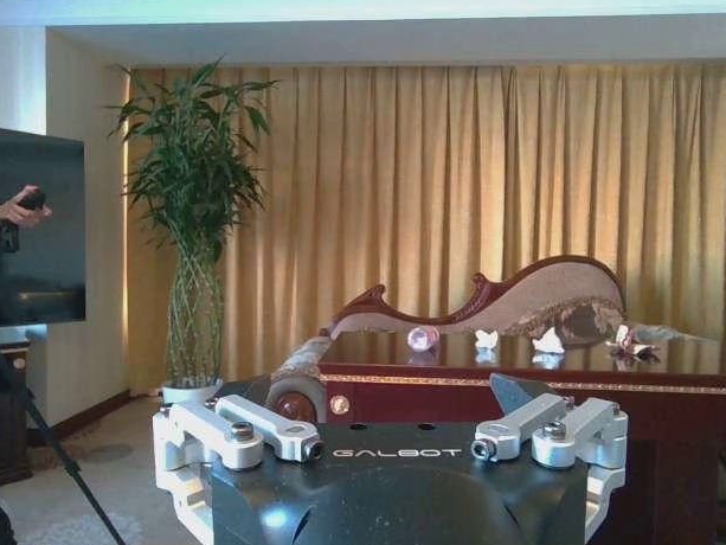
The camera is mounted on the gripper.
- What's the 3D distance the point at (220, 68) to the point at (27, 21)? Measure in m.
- 1.09 metres
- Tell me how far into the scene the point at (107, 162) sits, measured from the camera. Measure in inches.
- 121 inches
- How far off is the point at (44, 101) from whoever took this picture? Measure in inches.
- 99 inches
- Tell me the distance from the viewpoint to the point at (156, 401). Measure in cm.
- 309 centimetres
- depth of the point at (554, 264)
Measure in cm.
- 262 centimetres
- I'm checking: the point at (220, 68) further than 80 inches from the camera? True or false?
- true
